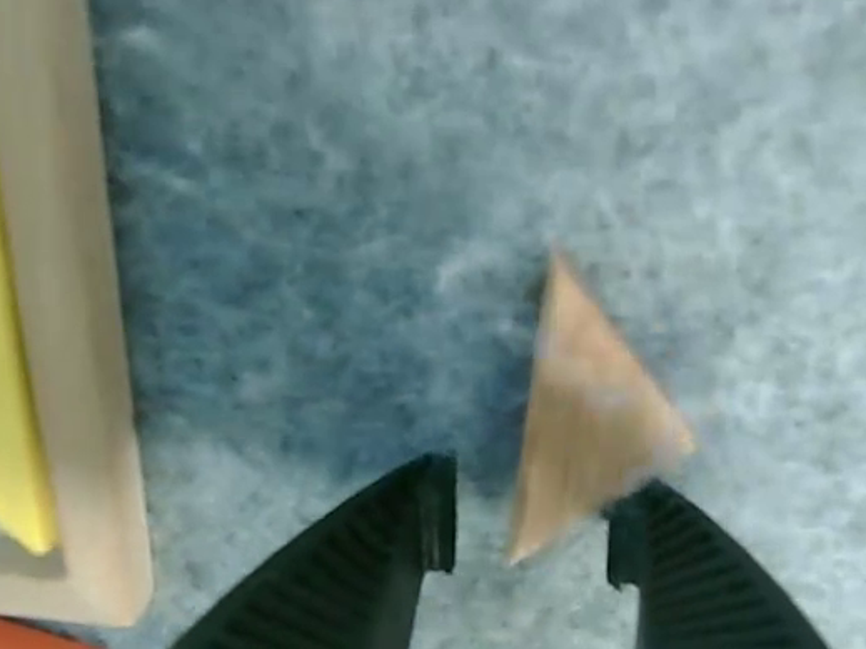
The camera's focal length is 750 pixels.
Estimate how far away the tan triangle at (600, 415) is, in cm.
11.5
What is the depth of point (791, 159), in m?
0.096
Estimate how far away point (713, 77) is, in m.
0.092
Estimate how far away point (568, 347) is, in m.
0.106
